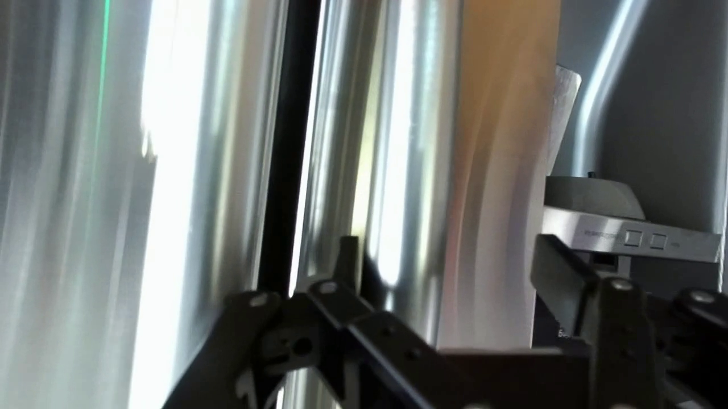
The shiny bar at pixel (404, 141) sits 0.131m from the camera.
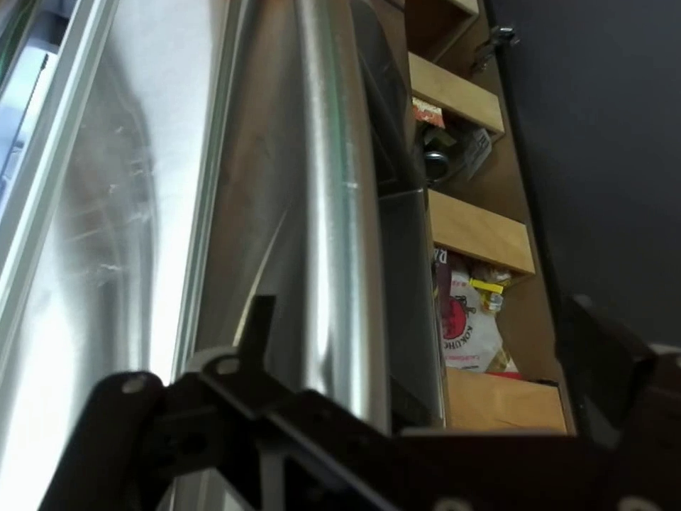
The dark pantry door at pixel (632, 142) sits 0.872m from the camera.
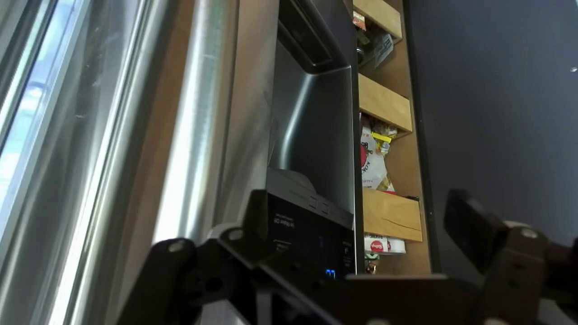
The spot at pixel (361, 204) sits 0.551m from the camera.
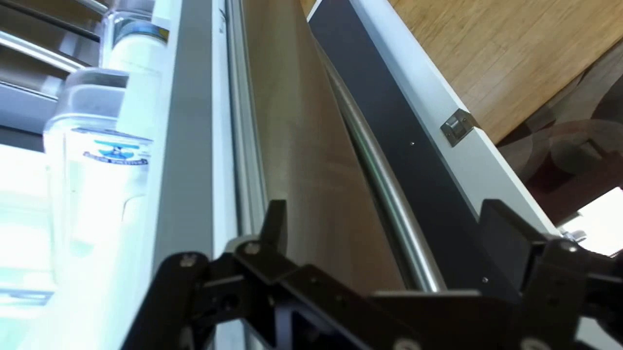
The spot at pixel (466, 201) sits 0.649m from the camera.
